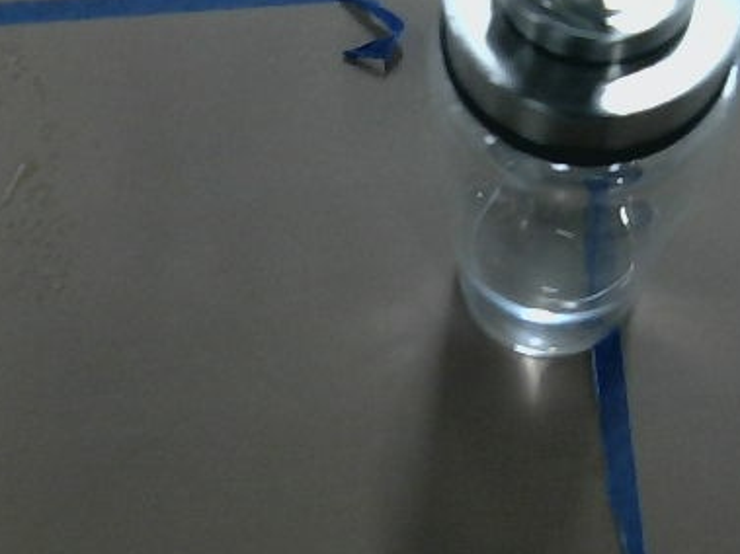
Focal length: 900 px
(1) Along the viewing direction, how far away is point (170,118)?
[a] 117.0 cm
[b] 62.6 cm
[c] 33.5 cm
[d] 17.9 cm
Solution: c
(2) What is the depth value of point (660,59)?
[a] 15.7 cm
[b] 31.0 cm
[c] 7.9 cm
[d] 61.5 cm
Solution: a
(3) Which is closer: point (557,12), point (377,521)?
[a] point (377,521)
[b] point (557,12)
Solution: b
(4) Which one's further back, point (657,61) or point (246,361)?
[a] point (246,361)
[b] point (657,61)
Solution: a
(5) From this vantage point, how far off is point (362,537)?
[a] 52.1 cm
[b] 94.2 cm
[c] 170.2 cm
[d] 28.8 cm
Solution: d
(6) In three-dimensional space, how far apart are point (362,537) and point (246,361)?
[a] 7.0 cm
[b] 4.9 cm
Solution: a
